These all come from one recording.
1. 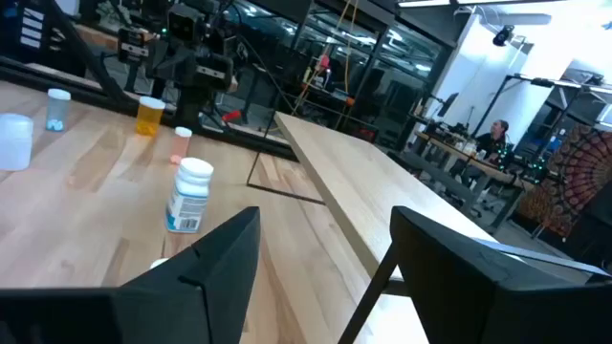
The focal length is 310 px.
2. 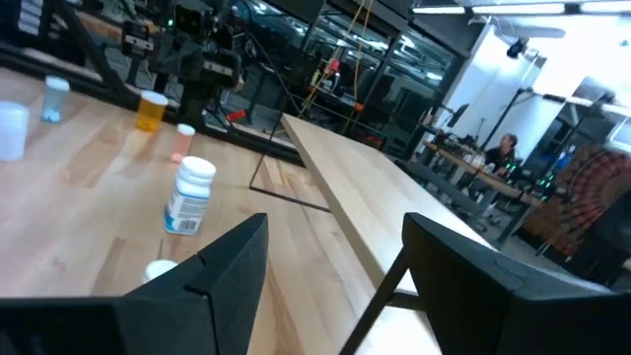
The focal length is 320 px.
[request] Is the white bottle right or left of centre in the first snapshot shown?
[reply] Left.
